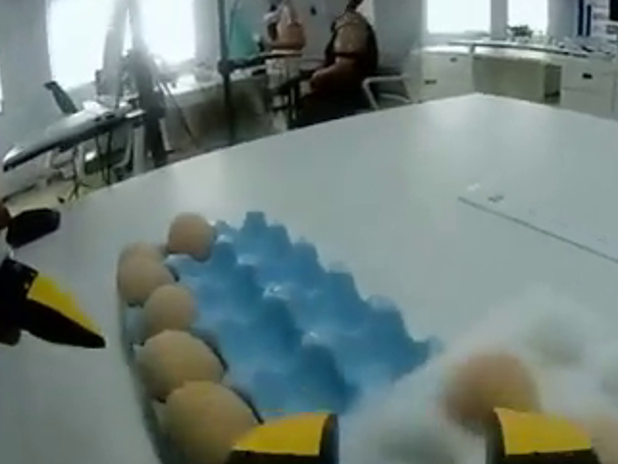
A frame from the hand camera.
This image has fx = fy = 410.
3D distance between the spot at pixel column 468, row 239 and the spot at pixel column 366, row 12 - 421 centimetres.
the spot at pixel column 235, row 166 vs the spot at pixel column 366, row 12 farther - The spot at pixel column 366, row 12.
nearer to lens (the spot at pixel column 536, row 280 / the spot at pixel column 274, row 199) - The spot at pixel column 536, row 280.
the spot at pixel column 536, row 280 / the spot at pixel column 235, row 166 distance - 49 centimetres.
